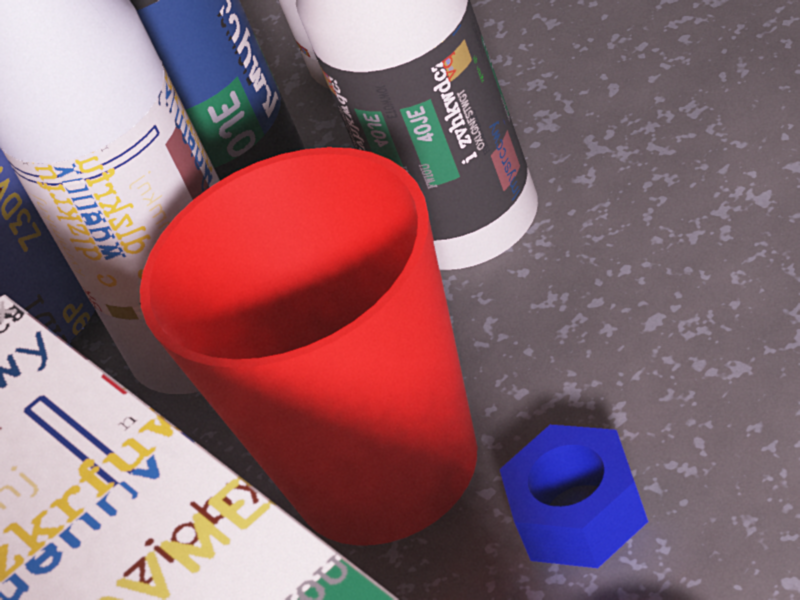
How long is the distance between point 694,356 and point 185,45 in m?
0.209

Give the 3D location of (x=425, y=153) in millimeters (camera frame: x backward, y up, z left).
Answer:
(-702, 50, -9)

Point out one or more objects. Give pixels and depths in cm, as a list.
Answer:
- cup (291,285): 67.2 cm

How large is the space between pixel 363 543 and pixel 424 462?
0.135 feet

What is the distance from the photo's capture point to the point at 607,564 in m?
0.630

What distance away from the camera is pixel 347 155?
25.11 inches

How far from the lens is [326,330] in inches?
26.95

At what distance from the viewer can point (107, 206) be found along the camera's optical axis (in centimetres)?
67.4

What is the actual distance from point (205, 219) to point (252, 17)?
26.2 cm

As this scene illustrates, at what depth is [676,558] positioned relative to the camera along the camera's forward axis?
0.623m

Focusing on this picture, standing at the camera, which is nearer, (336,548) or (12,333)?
(12,333)

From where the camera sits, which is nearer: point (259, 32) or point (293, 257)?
point (293, 257)

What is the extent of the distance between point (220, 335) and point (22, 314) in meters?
0.121

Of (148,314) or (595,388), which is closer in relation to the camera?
(148,314)

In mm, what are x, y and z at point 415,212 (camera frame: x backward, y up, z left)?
(-620, 26, -5)

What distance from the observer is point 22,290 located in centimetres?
74.5

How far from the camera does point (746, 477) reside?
0.637 meters

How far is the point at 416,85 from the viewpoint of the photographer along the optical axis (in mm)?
683
